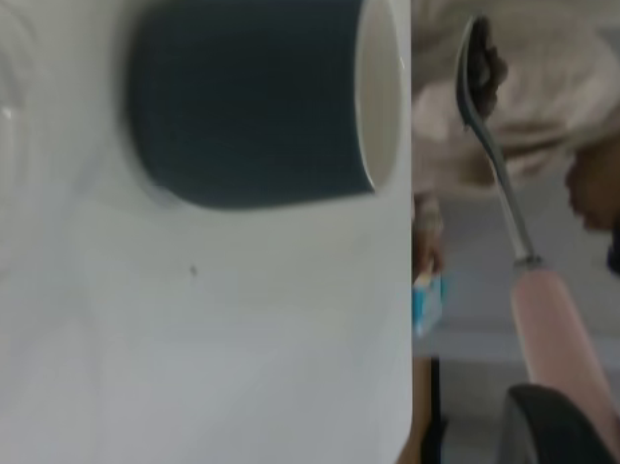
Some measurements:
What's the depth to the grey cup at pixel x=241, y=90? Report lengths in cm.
28.4 cm
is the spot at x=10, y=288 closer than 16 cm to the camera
No
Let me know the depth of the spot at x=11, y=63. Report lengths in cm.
24.3 cm
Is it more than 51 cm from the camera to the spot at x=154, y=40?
No
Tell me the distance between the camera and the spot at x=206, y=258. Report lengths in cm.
37.2 cm
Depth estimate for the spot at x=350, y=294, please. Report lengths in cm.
61.3 cm
